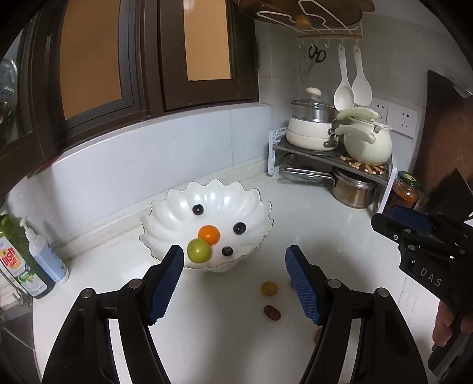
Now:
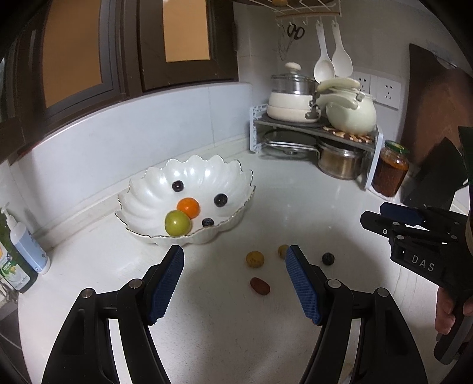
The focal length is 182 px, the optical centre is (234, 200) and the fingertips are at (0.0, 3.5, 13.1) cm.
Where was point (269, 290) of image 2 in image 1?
[280, 316]
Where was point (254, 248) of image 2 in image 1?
[268, 278]
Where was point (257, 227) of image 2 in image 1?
[272, 257]
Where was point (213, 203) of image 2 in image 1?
[232, 231]
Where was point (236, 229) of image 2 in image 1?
[253, 258]
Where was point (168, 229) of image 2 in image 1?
[191, 257]
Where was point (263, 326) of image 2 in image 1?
[273, 347]
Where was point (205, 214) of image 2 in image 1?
[225, 241]
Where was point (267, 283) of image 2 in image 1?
[278, 310]
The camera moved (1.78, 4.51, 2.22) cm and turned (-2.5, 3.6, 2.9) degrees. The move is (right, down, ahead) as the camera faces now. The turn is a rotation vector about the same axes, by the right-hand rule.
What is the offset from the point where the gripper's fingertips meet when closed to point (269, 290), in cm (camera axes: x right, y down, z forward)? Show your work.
In image 1: (280, 316)
Lens distortion: too large to triangulate
Depth ≈ 22.6 cm
Right of the camera ≈ 4.8 cm
Down from the camera ≈ 12.4 cm
Offset = (right, down, depth) - fingertips = (4.8, 12.4, 22.6) - (0.0, 3.5, 13.1) = (4.8, 8.9, 9.5) cm
Would the fingertips close on that exact spot? no
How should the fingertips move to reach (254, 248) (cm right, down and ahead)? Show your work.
In image 1: (268, 278)
Lens distortion: too large to triangulate
Depth ≈ 29.9 cm
Right of the camera ≈ 3.3 cm
Down from the camera ≈ 8.1 cm
Offset = (right, down, depth) - fingertips = (3.3, 8.1, 29.9) - (0.0, 3.5, 13.1) = (3.3, 4.6, 16.8) cm
Would the fingertips close on that exact spot? no
